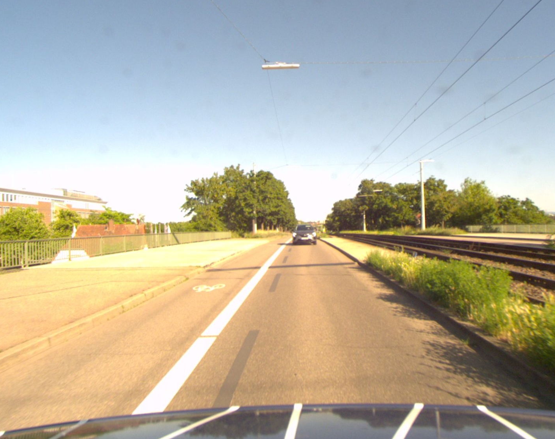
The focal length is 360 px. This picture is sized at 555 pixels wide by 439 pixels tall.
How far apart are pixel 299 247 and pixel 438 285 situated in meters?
17.9

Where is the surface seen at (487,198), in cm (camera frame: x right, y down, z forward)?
(2829, -280, 4593)

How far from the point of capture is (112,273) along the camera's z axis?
39.1ft

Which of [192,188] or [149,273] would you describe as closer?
[149,273]

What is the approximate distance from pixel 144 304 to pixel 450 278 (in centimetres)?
634

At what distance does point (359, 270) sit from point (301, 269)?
2093 mm

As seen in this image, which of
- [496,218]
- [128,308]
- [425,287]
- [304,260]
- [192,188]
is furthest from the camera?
[192,188]

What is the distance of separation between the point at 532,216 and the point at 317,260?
35.8m

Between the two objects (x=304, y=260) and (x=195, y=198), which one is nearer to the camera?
(x=304, y=260)

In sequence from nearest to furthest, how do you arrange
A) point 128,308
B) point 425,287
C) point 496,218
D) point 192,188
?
point 425,287, point 128,308, point 496,218, point 192,188

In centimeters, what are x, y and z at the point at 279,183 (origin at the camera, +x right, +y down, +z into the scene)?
(76, -631, 6287)

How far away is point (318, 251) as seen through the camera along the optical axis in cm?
2052

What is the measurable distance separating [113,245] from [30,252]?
5519 mm

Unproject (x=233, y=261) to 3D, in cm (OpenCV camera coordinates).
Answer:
(-193, 193, 1652)

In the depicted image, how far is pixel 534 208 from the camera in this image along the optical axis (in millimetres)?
46888

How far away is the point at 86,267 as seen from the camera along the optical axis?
1377cm

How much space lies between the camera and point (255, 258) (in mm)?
17544

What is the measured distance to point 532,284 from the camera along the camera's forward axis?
648cm

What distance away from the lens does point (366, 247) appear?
20428 mm

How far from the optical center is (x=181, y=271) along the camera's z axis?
481 inches

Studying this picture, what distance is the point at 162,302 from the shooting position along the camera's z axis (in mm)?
8384

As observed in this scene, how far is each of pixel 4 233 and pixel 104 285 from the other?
78.0 m

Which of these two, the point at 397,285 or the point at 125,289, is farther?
the point at 125,289
